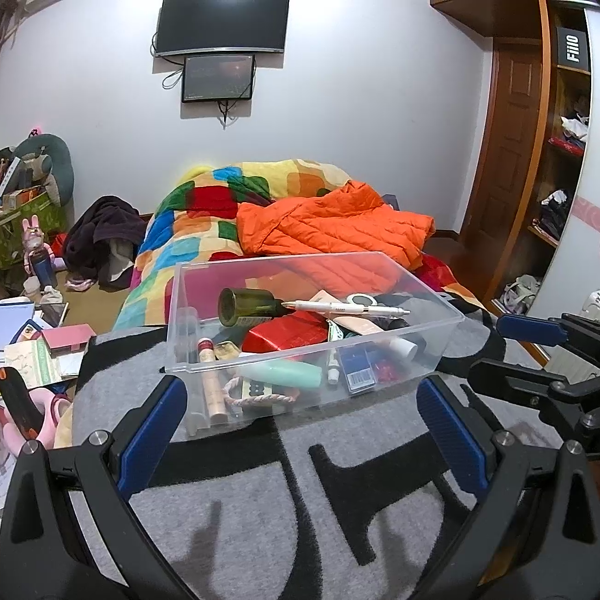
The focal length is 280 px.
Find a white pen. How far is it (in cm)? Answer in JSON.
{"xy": [316, 307], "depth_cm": 30.9}
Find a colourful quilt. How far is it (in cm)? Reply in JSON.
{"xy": [193, 224], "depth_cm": 73.1}
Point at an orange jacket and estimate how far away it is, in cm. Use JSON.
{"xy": [349, 219], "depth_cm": 68.1}
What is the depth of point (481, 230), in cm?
203.4
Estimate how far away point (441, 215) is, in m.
2.25
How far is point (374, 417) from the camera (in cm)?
22.5
